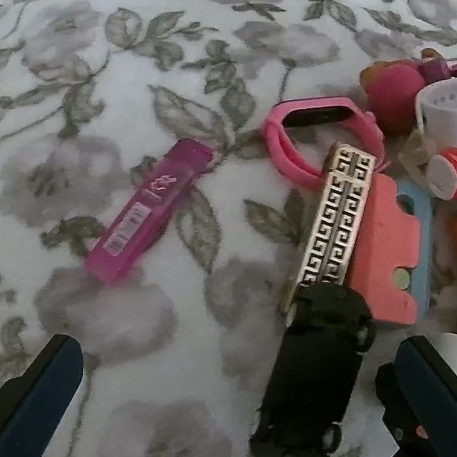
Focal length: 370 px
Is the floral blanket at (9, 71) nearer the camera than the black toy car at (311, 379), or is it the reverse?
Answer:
The black toy car is closer.
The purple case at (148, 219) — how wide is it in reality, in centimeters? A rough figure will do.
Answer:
Best guess: 2 cm.
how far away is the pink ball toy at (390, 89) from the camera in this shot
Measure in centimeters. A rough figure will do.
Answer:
17 cm.
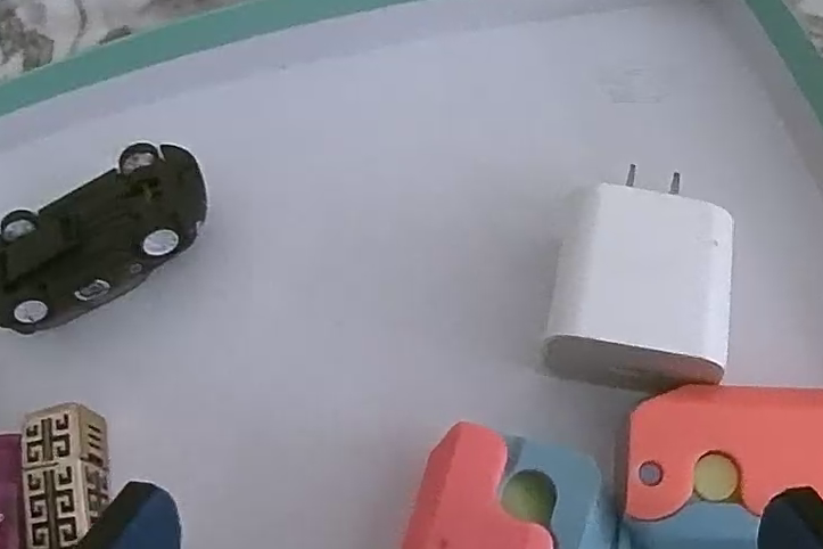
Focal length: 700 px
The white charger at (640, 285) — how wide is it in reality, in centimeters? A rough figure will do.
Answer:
Best guess: 4 cm.
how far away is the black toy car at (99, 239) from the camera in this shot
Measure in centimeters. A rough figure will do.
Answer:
17 cm.
